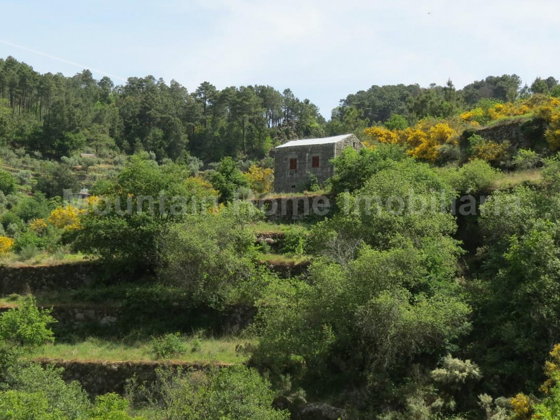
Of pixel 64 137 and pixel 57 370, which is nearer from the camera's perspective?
pixel 57 370

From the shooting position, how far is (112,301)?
93.7ft

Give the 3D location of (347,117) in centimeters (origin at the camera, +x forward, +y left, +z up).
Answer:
(6935, -790, 1078)

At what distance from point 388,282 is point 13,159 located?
209 feet

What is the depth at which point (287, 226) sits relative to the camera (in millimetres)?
31230

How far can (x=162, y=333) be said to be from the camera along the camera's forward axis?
26.0m

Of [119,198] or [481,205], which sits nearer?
[481,205]

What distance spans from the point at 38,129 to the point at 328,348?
223 feet

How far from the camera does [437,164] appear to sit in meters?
33.8

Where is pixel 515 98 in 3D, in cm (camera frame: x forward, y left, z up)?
(5275, -2105, 996)

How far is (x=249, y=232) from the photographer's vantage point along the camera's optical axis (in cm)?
2666

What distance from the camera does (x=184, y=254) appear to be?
25142 mm

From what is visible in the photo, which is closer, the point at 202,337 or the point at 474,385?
the point at 474,385

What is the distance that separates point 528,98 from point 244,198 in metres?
20.2

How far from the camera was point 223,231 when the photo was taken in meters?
26.0

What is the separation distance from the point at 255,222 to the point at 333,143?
8.15m

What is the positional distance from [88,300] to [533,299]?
67.1ft

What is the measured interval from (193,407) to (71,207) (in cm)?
3916

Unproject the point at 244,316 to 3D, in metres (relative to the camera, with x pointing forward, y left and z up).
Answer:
(25.09, 1.47, -4.45)

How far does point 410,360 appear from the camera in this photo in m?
19.0

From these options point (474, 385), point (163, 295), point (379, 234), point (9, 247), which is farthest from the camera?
point (9, 247)

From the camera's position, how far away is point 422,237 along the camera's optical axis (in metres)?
22.0

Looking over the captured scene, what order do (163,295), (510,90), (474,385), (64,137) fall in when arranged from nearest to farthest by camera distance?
(474,385) → (163,295) → (510,90) → (64,137)
